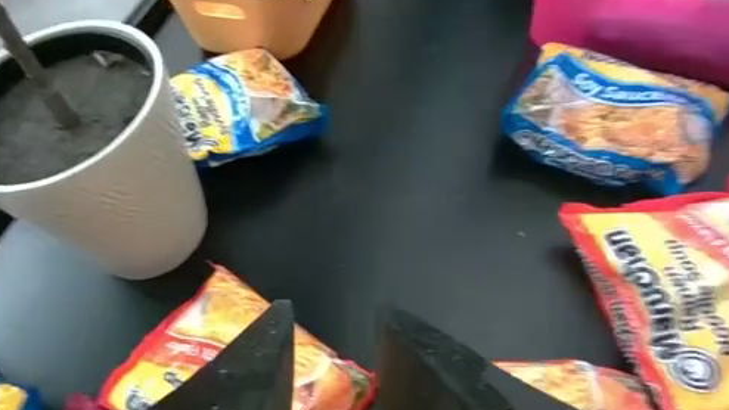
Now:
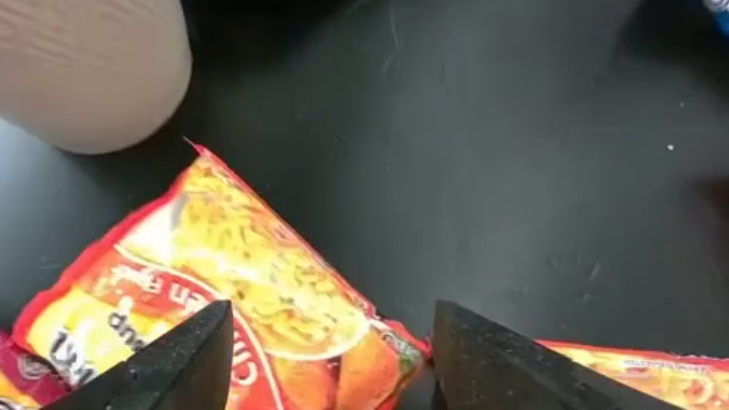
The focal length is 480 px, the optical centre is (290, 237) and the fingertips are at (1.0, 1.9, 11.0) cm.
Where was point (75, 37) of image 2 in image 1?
[144, 207]
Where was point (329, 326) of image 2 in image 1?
[304, 363]
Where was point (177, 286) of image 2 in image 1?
[208, 349]
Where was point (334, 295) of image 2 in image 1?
[306, 345]
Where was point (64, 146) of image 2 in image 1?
[123, 275]
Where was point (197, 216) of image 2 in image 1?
[217, 306]
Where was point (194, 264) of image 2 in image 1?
[218, 335]
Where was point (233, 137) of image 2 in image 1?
[237, 258]
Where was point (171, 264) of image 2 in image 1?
[204, 336]
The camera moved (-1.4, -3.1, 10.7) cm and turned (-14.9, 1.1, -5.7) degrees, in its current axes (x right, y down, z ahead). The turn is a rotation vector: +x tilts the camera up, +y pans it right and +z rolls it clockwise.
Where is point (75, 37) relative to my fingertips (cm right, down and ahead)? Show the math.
Match in image 1: (144, 207)
Lens distortion: small
Corrected for the turn = (144, 207) rotated by (14.9, -1.1, 5.7) degrees = (136, 60)
Disparity in x = 136 - 75 = 61 px
Pixels from centre = 136 - 290 = -154 px
Depth = (focal length * move right - pixels from centre * move ahead) / disparity = (480 * (-1.4) - (-154) * 10.7) / 61 = (-672 - (-1647.8)) / 61 = 975.8 / 61 = 16.0 cm
Right of the camera = (x - centre x) * depth / focal length = (75 - 290) * 16.0 / 480 = -7.2 cm
Down from the camera = (y - centre y) * depth / focal length = (37 - 237) * 16.0 / 480 = -6.7 cm
From the fingertips = (right, down, depth) - fingertips = (-7.2, -6.7, 16.0) - (1.0, 1.9, 11.0) = (-8.2, -8.6, 5.0) cm
Between the fingers? no
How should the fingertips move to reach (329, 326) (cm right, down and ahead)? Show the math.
Match in image 1: (304, 363)
Lens distortion: small
Corrected for the turn = (304, 363) rotated by (14.9, -1.1, 5.7) degrees = (288, 236)
Disparity in y = 236 - 326 = -90 px
Pixels from centre = 236 - 237 = -1 px
Depth = (focal length * move down - pixels from centre * move ahead) / disparity = (480 * (-3.1) - (-1) * 10.7) / (-90) = (-1488 - (-10.7)) / (-90) = -1477.3 / (-90) = 16.4 cm
Right of the camera = (x - centre x) * depth / focal length = (329 - 290) * 16.4 / 480 = 1.3 cm
Down from the camera = (y - centre y) * depth / focal length = (326 - 237) * 16.4 / 480 = 3.0 cm
From the fingertips = (right, down, depth) - fingertips = (1.3, 3.0, 16.4) - (1.0, 1.9, 11.0) = (0.3, 1.1, 5.4) cm
Between the fingers? no
